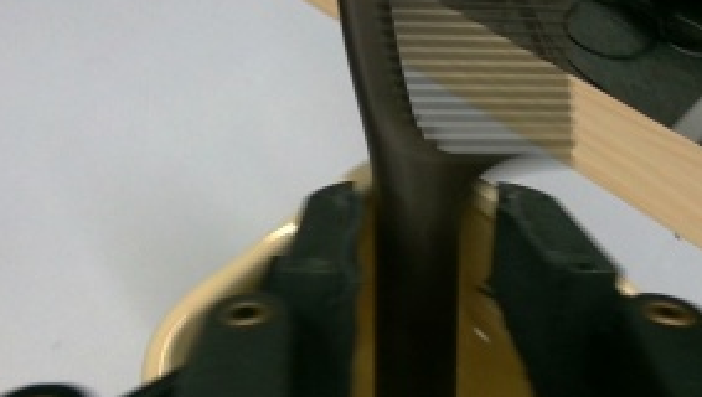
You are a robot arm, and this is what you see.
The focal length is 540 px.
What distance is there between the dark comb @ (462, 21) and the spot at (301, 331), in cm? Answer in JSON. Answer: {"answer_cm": 5.9}
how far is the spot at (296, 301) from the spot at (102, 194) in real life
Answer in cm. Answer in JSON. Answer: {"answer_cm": 21.2}
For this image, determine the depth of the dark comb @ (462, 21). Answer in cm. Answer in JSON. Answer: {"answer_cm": 9.3}
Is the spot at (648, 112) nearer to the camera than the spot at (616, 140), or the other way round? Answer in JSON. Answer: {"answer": "spot at (616, 140)"}
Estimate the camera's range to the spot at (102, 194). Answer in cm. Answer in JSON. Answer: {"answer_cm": 25.6}
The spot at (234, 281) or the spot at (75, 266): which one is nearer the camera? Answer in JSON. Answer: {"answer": "spot at (234, 281)"}
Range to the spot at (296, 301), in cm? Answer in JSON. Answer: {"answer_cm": 7.4}
